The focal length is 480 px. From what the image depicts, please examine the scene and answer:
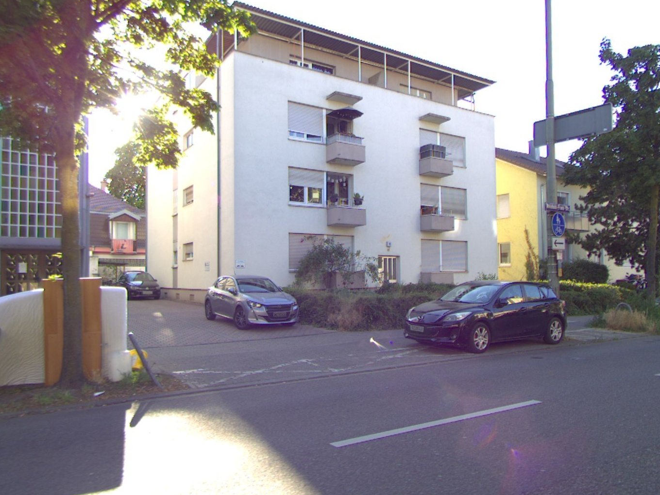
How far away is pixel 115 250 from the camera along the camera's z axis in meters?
36.5

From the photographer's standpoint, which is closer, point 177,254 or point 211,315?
point 211,315

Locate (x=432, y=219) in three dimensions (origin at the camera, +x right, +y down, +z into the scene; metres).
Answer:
(5.21, -1.38, 24.76)

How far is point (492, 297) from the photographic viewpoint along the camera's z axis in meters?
10.6

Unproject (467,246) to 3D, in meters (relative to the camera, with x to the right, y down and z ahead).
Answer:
(7.71, -0.08, 27.44)

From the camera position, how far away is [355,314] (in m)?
13.7

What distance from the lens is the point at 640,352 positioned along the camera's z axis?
9.66 m

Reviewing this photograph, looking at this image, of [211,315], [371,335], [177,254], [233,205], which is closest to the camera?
[371,335]

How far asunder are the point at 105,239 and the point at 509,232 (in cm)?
2921

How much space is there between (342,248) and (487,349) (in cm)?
1108

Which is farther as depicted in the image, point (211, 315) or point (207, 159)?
point (207, 159)

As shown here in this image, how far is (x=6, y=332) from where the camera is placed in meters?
6.27

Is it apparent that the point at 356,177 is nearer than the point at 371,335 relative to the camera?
No

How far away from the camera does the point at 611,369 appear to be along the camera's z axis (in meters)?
7.82

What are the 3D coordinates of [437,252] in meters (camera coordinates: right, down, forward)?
(5.77, 0.28, 26.23)

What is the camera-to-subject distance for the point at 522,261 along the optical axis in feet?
104

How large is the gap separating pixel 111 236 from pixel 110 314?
31634 millimetres

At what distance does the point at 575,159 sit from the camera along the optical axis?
1826cm

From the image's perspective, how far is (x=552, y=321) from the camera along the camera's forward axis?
11.8 meters

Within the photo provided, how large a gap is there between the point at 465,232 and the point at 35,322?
2399cm

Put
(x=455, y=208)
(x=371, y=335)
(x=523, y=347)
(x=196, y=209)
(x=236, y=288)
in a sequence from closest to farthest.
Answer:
(x=523, y=347) < (x=371, y=335) < (x=236, y=288) < (x=196, y=209) < (x=455, y=208)

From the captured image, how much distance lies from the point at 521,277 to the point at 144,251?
23374mm

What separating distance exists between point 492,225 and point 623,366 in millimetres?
21320
